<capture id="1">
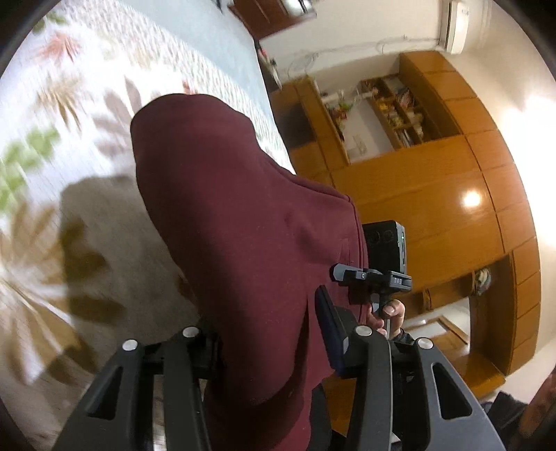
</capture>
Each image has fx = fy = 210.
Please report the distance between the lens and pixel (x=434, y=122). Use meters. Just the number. 1.52
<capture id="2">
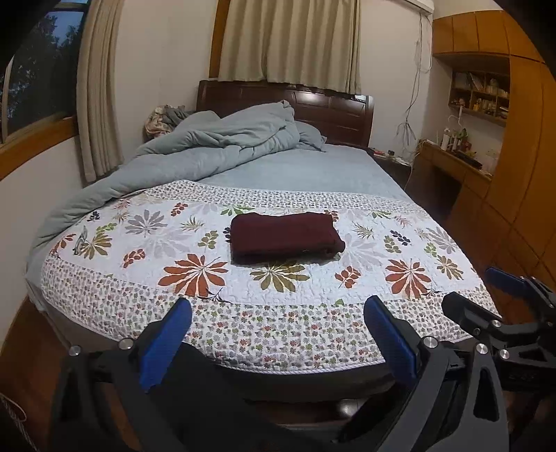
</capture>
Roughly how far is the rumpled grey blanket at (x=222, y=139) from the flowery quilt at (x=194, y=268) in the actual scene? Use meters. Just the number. 0.94
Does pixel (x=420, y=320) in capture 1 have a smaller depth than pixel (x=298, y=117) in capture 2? No
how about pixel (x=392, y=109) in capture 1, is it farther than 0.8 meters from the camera Yes
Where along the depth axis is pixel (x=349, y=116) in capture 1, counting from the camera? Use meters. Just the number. 2.16
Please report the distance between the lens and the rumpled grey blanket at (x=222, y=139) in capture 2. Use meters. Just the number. 1.16
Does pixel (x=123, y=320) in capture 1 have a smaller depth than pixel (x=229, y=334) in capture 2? Yes
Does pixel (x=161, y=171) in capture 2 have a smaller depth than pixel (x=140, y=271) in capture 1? No
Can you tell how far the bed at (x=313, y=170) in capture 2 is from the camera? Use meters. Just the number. 1.21
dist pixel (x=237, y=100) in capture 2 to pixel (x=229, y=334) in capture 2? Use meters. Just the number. 2.06
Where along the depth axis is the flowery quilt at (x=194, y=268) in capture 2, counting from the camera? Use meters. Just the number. 0.51
